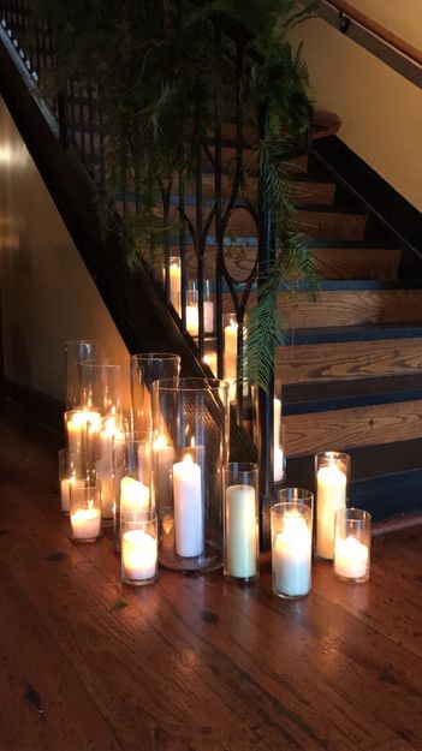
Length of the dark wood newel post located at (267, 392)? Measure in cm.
115.2 cm
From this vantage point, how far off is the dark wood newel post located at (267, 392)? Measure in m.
2.721 m
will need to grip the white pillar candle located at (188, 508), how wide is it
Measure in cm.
6.6 cm
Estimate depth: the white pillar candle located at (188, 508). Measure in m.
2.656 m
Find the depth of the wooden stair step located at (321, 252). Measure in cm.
401.8 cm
